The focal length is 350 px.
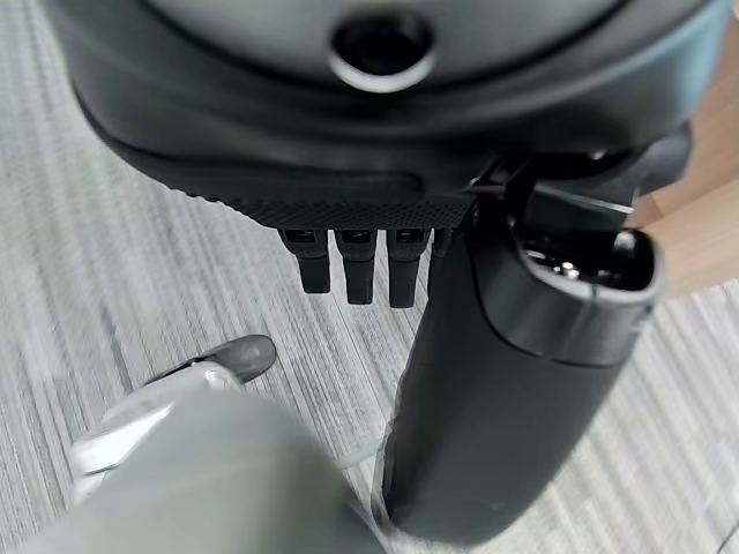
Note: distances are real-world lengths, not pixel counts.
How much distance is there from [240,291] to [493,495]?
21.56 inches

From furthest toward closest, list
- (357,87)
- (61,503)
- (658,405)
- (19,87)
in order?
(658,405) > (19,87) > (61,503) > (357,87)

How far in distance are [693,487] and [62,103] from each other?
1.359 m

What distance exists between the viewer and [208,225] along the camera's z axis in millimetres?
567

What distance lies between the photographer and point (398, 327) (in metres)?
0.618

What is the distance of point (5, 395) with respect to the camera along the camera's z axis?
46.2 centimetres

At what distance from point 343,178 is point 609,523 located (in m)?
0.830

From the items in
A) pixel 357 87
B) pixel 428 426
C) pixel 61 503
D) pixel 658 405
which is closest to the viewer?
pixel 357 87

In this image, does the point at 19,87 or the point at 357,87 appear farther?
the point at 19,87

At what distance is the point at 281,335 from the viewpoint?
21.85 inches

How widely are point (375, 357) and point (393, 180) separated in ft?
1.799

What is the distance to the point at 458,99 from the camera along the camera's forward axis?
45mm

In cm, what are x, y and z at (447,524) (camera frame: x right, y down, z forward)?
(1.4, 5.4, 8.1)

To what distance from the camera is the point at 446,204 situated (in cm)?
7.7

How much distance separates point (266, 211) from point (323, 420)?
0.504 metres

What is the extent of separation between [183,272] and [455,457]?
576mm

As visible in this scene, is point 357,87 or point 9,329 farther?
point 9,329

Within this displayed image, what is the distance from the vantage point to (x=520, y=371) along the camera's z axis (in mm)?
55

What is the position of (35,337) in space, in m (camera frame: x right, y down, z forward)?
(-0.490, 0.064, 0.481)

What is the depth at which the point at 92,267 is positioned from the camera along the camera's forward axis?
51.4cm

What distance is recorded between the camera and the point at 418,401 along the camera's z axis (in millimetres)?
76

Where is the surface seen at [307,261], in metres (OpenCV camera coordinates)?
(-0.036, -0.013, 0.158)
